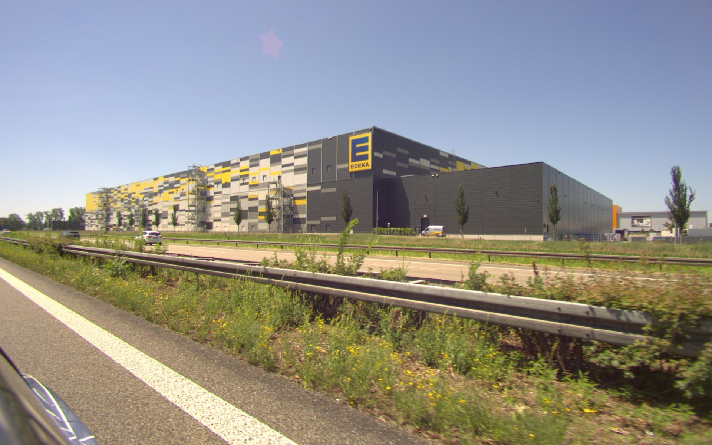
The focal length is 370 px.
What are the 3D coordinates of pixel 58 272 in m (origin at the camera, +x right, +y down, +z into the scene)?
(-9.12, 1.56, 11.57)

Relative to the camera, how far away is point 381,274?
1358 cm

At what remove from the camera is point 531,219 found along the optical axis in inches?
3019

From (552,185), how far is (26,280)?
58.5 meters

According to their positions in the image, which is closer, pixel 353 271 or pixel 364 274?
pixel 364 274

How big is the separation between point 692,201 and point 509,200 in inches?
1423

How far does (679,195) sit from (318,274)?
51000 mm

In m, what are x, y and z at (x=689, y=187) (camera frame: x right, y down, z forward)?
(40.61, -3.91, 44.36)

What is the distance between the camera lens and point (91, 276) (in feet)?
36.8

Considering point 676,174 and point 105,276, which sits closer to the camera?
point 105,276

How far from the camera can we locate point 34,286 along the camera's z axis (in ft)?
30.8

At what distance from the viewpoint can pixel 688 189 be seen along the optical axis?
44135 millimetres

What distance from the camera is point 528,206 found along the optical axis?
77.3 m

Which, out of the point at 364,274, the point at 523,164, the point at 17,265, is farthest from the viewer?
the point at 523,164

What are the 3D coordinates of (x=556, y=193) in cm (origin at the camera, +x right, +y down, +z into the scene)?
(2988, -390, 5377)

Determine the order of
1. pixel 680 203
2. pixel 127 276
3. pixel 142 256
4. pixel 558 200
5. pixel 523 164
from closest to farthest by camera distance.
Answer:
pixel 142 256 < pixel 127 276 < pixel 680 203 < pixel 558 200 < pixel 523 164

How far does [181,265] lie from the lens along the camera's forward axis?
335 inches

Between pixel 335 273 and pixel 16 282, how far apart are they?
926 cm

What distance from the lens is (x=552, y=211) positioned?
5363 cm

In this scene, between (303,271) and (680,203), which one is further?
(680,203)

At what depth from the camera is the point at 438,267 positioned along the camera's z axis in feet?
60.2

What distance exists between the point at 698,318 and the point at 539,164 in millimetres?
82616

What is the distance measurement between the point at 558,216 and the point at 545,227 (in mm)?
26873
